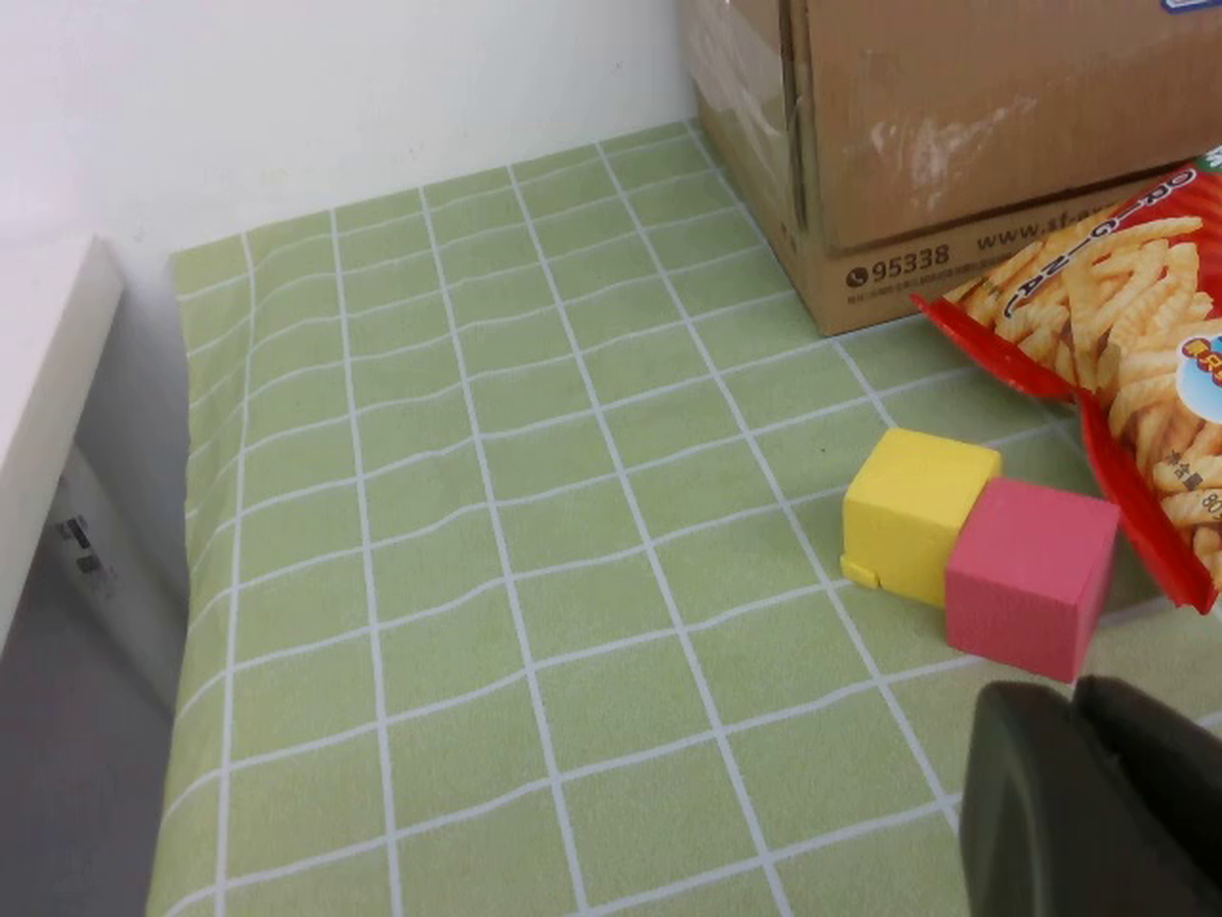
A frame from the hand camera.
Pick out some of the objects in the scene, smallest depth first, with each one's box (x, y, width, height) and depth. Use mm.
pink cube: [947, 478, 172, 204]; 306 mm
yellow cube: [842, 428, 160, 180]; 330 mm
red snack bag: [918, 147, 304, 466]; 345 mm
cardboard box: [680, 0, 542, 332]; 399 mm

